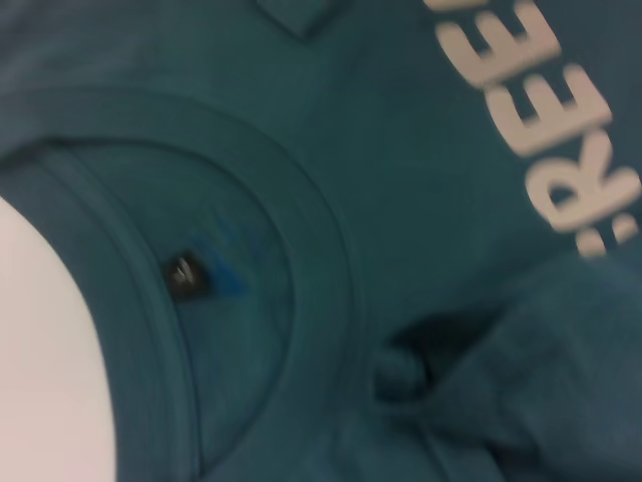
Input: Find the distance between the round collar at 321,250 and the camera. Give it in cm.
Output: 25.0
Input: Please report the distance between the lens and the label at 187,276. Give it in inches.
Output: 9.5
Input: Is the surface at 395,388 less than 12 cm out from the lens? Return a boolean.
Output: False
